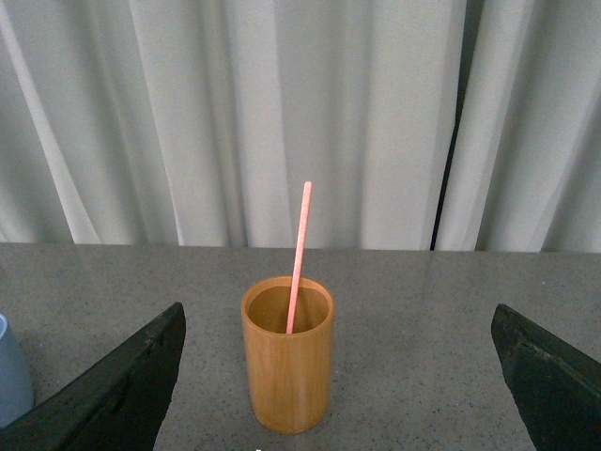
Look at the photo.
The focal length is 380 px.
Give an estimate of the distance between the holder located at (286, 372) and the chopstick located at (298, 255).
They're about 104 millimetres apart.

